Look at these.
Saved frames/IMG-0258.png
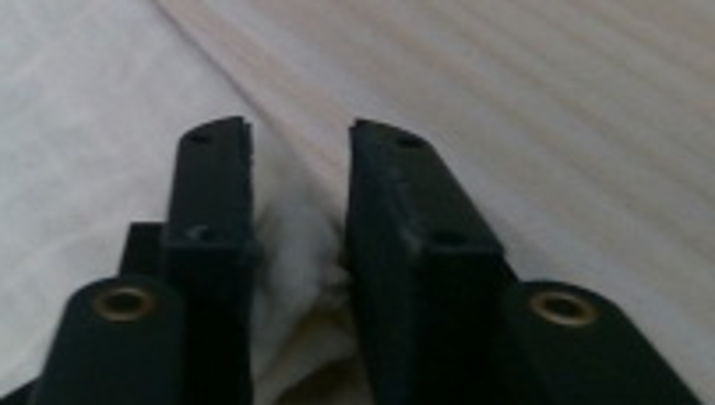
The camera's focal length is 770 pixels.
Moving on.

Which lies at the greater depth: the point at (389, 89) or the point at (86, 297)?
point at (389, 89)
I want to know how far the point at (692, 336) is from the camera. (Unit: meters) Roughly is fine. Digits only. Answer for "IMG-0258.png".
0.12
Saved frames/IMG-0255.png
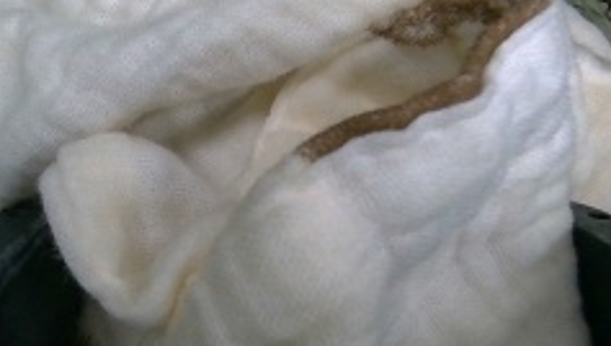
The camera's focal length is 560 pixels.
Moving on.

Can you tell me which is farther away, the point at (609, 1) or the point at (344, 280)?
point at (609, 1)
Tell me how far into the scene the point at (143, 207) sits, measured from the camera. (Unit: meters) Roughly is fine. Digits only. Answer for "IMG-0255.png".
0.07
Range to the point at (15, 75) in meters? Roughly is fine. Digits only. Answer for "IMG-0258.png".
0.12
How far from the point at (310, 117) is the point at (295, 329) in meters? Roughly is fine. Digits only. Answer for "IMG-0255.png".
0.03
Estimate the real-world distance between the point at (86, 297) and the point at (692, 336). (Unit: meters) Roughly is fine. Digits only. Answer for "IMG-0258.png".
0.09
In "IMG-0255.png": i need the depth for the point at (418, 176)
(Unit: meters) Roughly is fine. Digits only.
0.07
